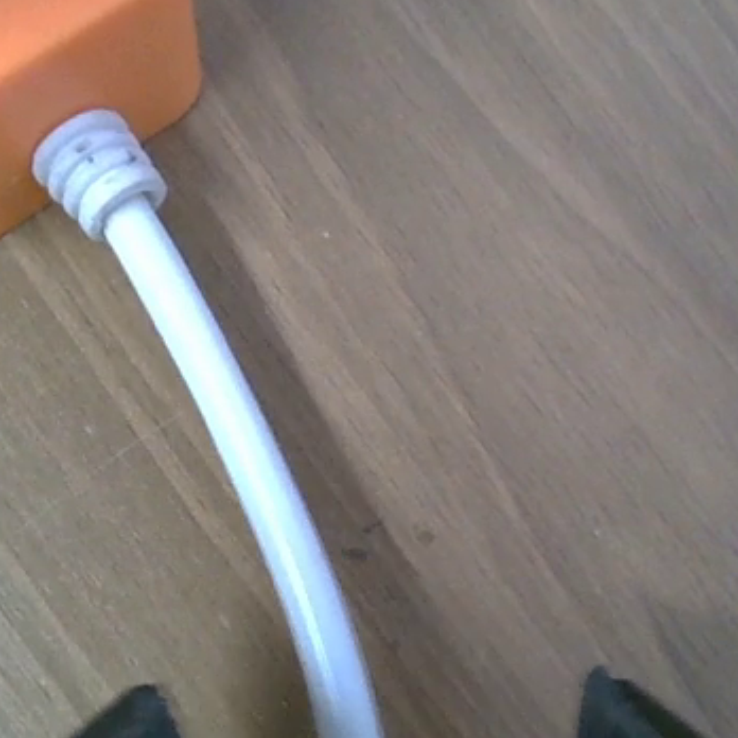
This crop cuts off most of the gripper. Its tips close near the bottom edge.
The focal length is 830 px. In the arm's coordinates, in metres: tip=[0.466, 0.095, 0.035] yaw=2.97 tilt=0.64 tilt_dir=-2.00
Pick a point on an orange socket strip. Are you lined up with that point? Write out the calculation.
Orange socket strip: pixel (71, 22)
Spot straight below the gripper: (379, 726)
Error right in the image ~ -0.036 m
Error up in the image ~ 0.078 m
Image right, in the arm's axes = (cos(yaw), sin(yaw)) = (cos(2.97), sin(2.97)) = (-0.985, 0.171)
Image up, in the arm's axes = (-sin(yaw), cos(yaw)) = (-0.171, -0.985)
Move = error right * image right + error up * image up = -0.036 * (-0.985, 0.171) + 0.078 * (-0.171, -0.985) = (0.022, -0.083) m
Target = tip + move = (0.466, 0.095) + (0.022, -0.083) = (0.488, 0.012) m
Length of the move = sqrt(0.022**2 + (-0.083)**2) = 0.086 m
Lined up (within 0.02 m)? 0.086 >= 0.02, so no
